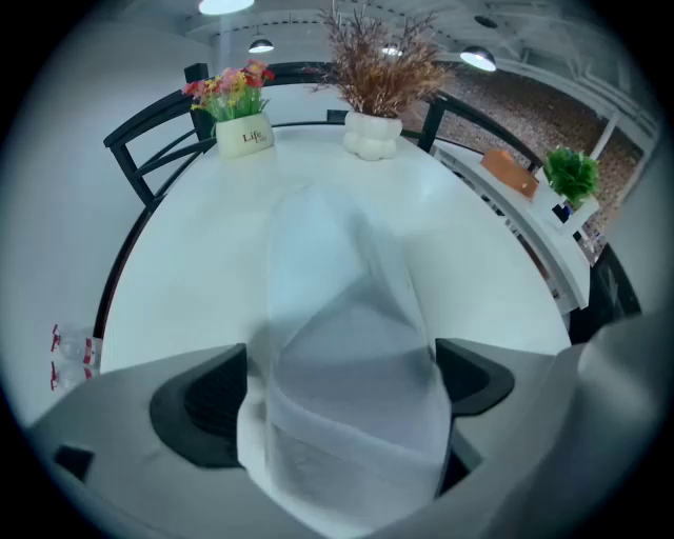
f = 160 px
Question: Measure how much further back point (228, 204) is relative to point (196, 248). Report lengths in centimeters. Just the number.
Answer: 3.9

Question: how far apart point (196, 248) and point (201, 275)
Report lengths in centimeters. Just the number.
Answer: 3.9

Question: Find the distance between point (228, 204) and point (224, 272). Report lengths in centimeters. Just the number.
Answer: 10.8

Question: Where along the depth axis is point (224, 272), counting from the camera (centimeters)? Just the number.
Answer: 12.0

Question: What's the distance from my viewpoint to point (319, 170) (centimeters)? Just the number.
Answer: 22.5

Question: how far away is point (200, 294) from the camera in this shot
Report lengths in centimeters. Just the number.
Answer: 10.8

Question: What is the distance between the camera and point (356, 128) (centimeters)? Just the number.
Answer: 23.4

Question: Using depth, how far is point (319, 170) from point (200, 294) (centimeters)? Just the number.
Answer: 22.8

